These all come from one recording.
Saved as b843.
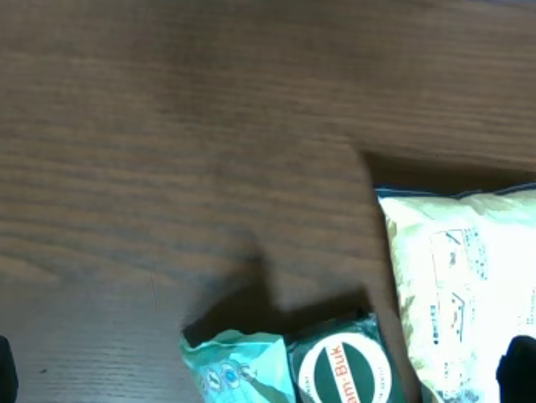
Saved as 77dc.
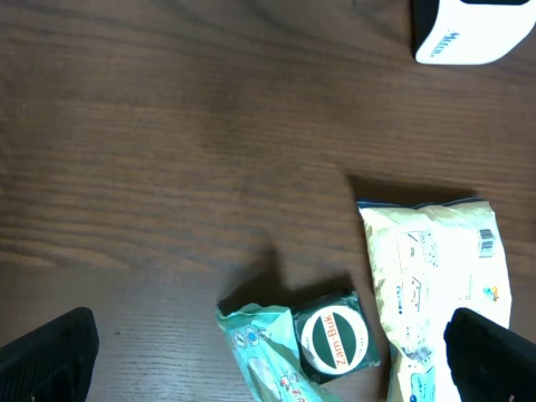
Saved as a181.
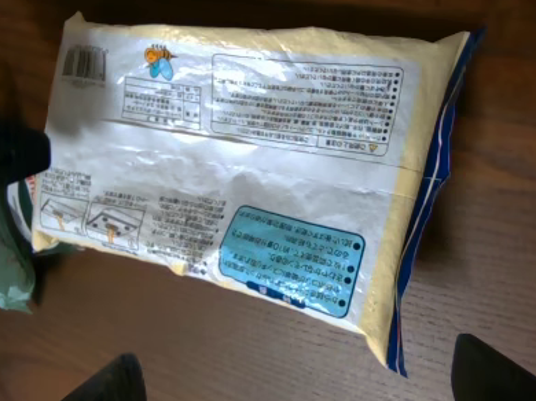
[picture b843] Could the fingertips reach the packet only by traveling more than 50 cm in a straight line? No
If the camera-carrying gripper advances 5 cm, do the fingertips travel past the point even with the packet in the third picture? No
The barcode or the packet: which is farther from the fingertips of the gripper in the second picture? The barcode
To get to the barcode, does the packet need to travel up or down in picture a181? Up
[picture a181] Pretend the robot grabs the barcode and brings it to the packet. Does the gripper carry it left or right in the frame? Right
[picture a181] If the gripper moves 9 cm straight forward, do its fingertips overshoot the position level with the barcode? No
